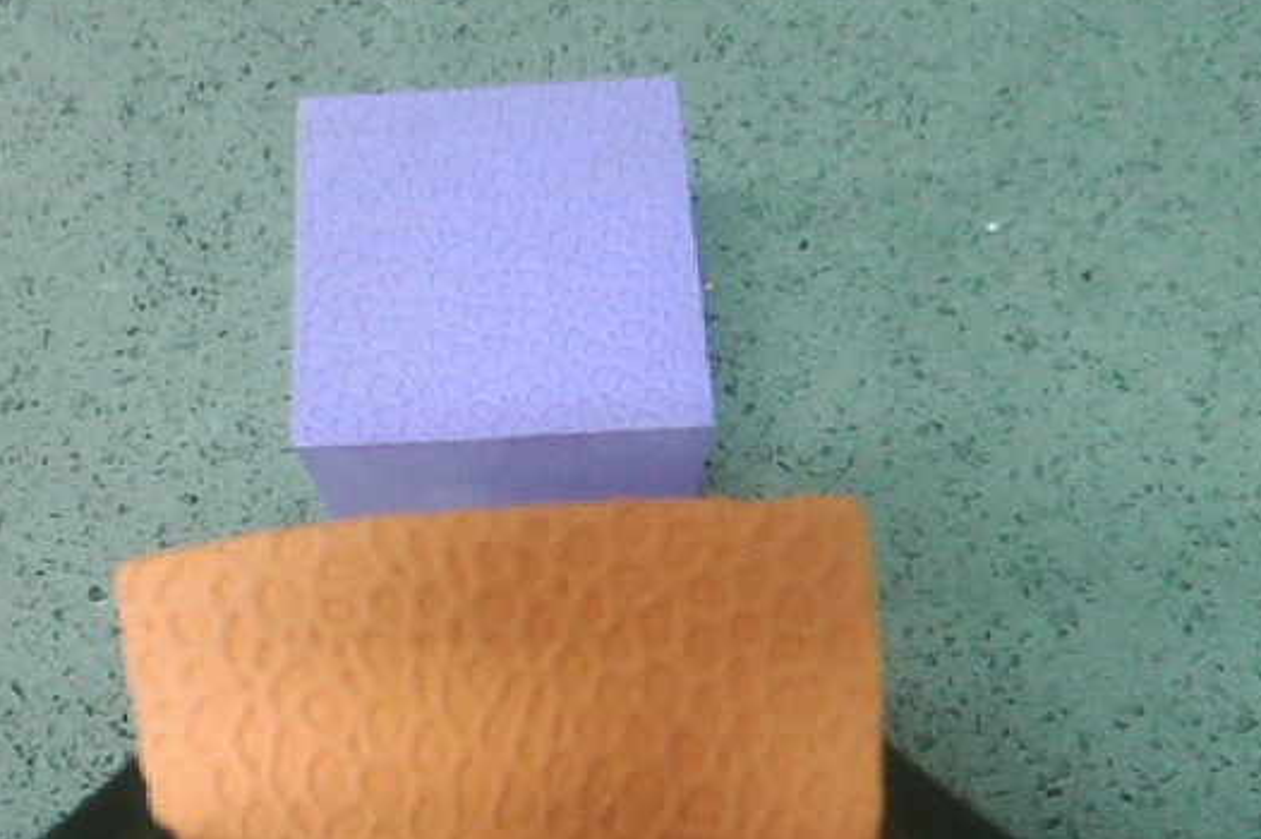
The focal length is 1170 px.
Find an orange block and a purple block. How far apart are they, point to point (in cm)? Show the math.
Orange block: pixel (519, 782), depth ≈ 8.9 cm
Purple block: pixel (502, 343), depth ≈ 17.1 cm
Gap in the image plane ≈ 4.5 cm
Depth gap = 17.1 - 8.9 = 8.2 cm
Distance = √(gap in the image plane² + depth gap²) = √(4.5² + 8.2²) = 9.4 cm
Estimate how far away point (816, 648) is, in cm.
9.0
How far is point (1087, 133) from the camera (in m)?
0.247
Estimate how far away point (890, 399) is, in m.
0.227
